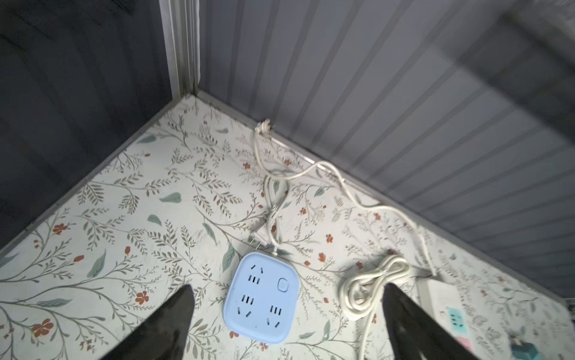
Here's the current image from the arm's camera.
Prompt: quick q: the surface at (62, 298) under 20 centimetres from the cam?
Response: no

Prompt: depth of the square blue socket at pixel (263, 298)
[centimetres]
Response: Depth: 28.4 centimetres.

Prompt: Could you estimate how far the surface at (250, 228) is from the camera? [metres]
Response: That's 0.356 metres.

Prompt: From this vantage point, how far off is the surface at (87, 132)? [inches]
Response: 12.4 inches, roughly.

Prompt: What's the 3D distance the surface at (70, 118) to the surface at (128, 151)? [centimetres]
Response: Looks like 7.8 centimetres.

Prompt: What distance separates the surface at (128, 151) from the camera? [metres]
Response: Its depth is about 0.343 metres.

